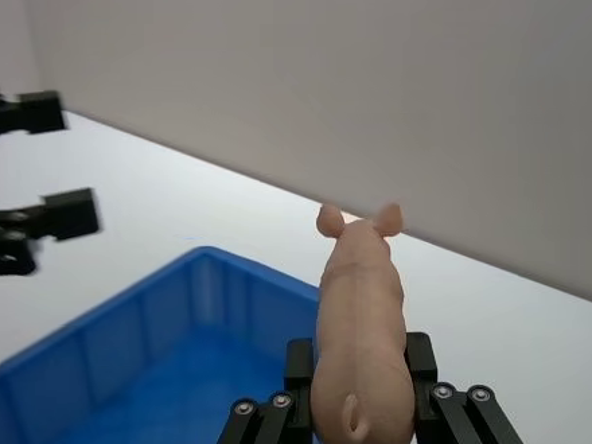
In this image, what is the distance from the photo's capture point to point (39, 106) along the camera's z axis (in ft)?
0.851

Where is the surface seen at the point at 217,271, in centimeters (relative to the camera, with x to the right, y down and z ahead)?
(-5.9, 3.7, 41.2)

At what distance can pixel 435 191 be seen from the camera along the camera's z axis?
55.4cm

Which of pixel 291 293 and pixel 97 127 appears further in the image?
pixel 97 127

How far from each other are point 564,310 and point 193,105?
51.7 centimetres

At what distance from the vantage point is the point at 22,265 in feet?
0.675

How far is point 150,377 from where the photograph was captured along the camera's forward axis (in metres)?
0.388

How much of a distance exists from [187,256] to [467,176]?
11.44 inches

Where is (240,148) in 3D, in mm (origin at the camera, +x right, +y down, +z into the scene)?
(-71, -96, 700)

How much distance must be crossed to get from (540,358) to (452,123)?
0.235 meters

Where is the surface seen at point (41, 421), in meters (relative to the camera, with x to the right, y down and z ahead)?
(-0.152, 0.120, 0.330)

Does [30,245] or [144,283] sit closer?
[30,245]

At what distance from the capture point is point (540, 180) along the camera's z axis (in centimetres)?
48.2

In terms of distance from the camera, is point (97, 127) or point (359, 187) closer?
point (359, 187)

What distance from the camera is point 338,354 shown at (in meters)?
0.152

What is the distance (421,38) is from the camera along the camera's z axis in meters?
0.500

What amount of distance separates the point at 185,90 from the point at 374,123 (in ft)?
0.937

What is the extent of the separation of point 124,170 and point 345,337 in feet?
1.964

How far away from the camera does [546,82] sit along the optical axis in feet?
1.464

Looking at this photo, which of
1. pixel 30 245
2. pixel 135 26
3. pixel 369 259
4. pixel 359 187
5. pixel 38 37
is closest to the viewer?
pixel 369 259

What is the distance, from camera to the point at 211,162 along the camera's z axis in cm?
73.6

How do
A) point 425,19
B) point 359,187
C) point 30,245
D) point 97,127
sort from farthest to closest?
1. point 97,127
2. point 359,187
3. point 425,19
4. point 30,245

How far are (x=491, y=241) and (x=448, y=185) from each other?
74 millimetres
